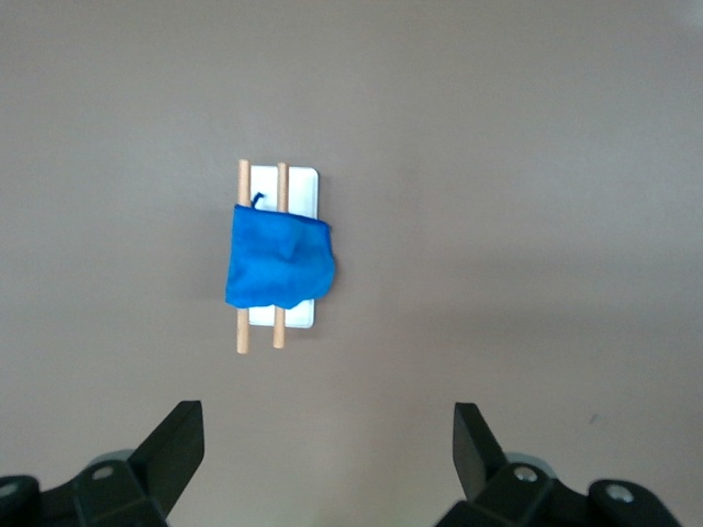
Question: What's the depth to the towel at pixel [279, 260]? No need to be exact.
Answer: 21in.

Question: how far away is the point at [677, 374] from the camera in this shot
No need to be exact.
Answer: 25in.

Question: Say the depth of the point at [34, 82]. No need to be exact.
Answer: 25in.

Question: Identify the one closer to the camera: the point at [426, 201] or the point at [243, 232].
Answer: The point at [243, 232].

Question: Estimate how far the towel at pixel [279, 260] lies from the point at [34, 82] in the physical scene. No need to be exact.
Answer: 19in.

Question: Could you estimate how far the point at [200, 491] is from the camera? No need to be exact.
Answer: 28in.

Question: Quick one: depth of the point at [519, 423]? No need to be exact.
Answer: 26in.

Question: Report the depth value at the point at [115, 334]. No need to be exact.
Answer: 27in.

